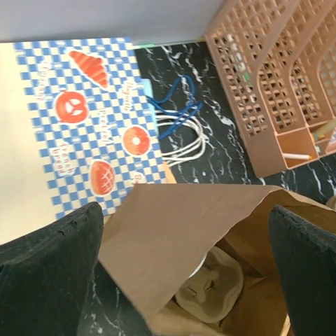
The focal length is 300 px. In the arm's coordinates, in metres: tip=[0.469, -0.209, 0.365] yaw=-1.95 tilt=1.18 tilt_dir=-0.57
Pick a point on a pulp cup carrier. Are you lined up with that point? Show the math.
Pulp cup carrier: pixel (216, 283)
Spot straight below the gripper: (93, 236)
Gap right in the image: about 0.201 m
Gap up in the image: about -0.073 m
Image right, in the arm's axes = (cos(yaw), sin(yaw)) = (cos(-1.95), sin(-1.95)) = (-0.370, -0.929)
Image up, in the arm's axes = (-sin(yaw), cos(yaw)) = (0.929, -0.370)
Move = gap right * image right + gap up * image up = 0.201 * (-0.370, -0.929) + (-0.073) * (0.929, -0.370) = (-0.142, -0.160) m
Target = tip + move = (0.469, -0.209) + (-0.142, -0.160) = (0.327, -0.369) m
Length of the move = sqrt((-0.142)^2 + (-0.160)^2) = 0.214 m
Lined up (within 0.02 m)? 0.214 >= 0.02, so no
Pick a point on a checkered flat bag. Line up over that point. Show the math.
Checkered flat bag: pixel (87, 119)
Spot straight below the gripper: (93, 236)
Gap right in the image: about -0.022 m
Gap up in the image: about 0.174 m
Image right, in the arm's axes = (cos(yaw), sin(yaw)) = (cos(-1.95), sin(-1.95)) = (-0.370, -0.929)
Image up, in the arm's axes = (-sin(yaw), cos(yaw)) = (0.929, -0.370)
Move = gap right * image right + gap up * image up = -0.022 * (-0.370, -0.929) + 0.174 * (0.929, -0.370) = (0.170, -0.044) m
Target = tip + move = (0.469, -0.209) + (0.170, -0.044) = (0.639, -0.253) m
Length of the move = sqrt(0.170^2 + (-0.044)^2) = 0.176 m
Lined up to begin with (within 0.02 m)? 0.176 >= 0.02, so no
